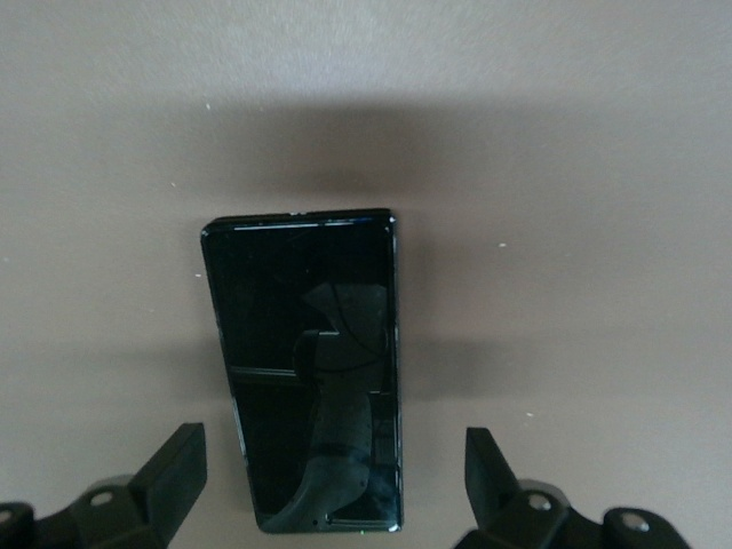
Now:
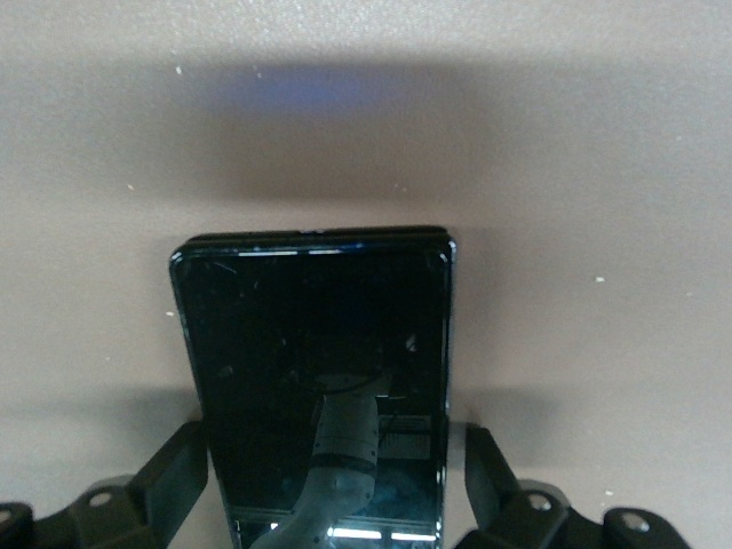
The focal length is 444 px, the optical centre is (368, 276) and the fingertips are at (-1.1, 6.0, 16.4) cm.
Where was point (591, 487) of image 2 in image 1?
[515, 411]
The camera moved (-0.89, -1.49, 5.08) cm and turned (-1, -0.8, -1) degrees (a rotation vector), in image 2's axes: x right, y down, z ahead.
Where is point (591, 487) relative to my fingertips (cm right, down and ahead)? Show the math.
Same point in image 1: (515, 411)
Lens distortion: small
Corrected for the turn = (515, 411) rotated by (1, 0.8, 1) degrees = (519, 406)
Shift in y = 406 - 487 = -81 px
Pixels from centre = 406 - 276 = 130 px
Depth = (focal length * move down - pixels from centre * move ahead) / shift = (444 * (-1.49) - 130 * 5.08) / (-81) = (-661.56 - 660.4) / (-81) = -1321.96 / (-81) = 16.3 cm
Right of the camera: about 8.3 cm
Down from the camera: about 7.9 cm
Offset = (right, down, depth) - fingertips = (8.3, 7.9, 16.3) - (-1.1, 6.0, 16.4) = (9.4, 1.9, -0.1) cm
Between the fingers? no
